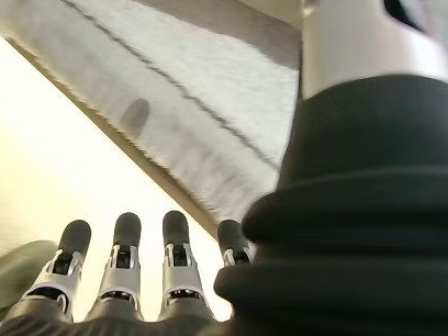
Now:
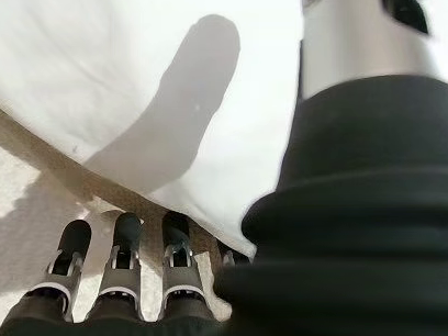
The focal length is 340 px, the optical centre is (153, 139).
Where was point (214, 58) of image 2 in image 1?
out of view
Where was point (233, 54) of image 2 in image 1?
out of view
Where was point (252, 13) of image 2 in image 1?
out of view
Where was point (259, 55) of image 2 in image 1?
out of view
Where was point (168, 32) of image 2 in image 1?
out of view
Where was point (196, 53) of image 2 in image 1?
out of view
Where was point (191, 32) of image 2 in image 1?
out of view
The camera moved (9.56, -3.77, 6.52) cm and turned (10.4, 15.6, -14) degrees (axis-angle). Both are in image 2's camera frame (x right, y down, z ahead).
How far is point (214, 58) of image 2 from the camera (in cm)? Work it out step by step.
Match in image 1: out of view, so can't triangulate
Depth ≈ 11.9 cm
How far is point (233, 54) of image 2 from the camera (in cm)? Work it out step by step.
Match in image 1: out of view, so can't triangulate
Depth ≈ 12.0 cm
